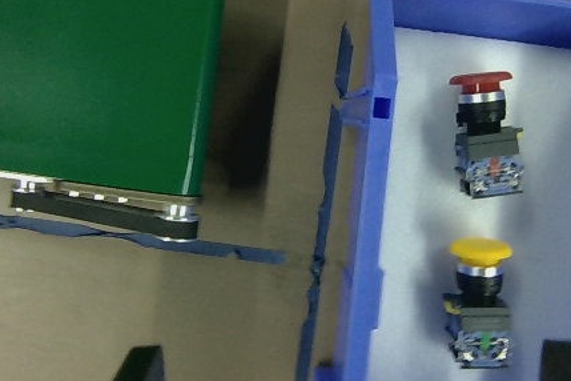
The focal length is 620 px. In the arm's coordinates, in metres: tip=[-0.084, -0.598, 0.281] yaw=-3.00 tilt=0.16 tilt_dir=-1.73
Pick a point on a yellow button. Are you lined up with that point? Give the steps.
Yellow button: at (477, 251)
Where the gripper would land: (303, 231)
Offset right in the picture ~ 0.107 m
Offset up in the picture ~ -0.008 m
Picture right, in the arm's axes = (cos(yaw), sin(yaw)) = (cos(-3.00), sin(-3.00)) = (-0.990, -0.141)
Picture up, in the arm's axes = (-sin(yaw), cos(yaw)) = (0.141, -0.990)
Move = offset right * picture right + offset up * picture up = 0.107 * (-0.990, -0.141) + (-0.008) * (0.141, -0.990) = (-0.107, -0.007) m
Goal = tip + move = (-0.084, -0.598) + (-0.107, -0.007) = (-0.191, -0.605) m
Distance to move = sqrt((-0.107)**2 + (-0.007)**2) = 0.107 m
Lined up (within 0.02 m)? 0.107 >= 0.02, so no
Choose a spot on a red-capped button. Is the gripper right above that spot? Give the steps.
Red-capped button: at (477, 81)
Where the gripper would land: (303, 231)
Offset right in the picture ~ 0.108 m
Offset up in the picture ~ 0.098 m
Picture right, in the arm's axes = (cos(yaw), sin(yaw)) = (cos(-3.00), sin(-3.00)) = (-0.990, -0.141)
Picture up, in the arm's axes = (-sin(yaw), cos(yaw)) = (0.141, -0.990)
Move = offset right * picture right + offset up * picture up = 0.108 * (-0.990, -0.141) + 0.098 * (0.141, -0.990) = (-0.093, -0.112) m
Goal = tip + move = (-0.084, -0.598) + (-0.093, -0.112) = (-0.177, -0.710) m
Distance to move = sqrt((-0.093)**2 + (-0.112)**2) = 0.146 m
Lined up (within 0.02 m)? 0.146 >= 0.02, so no
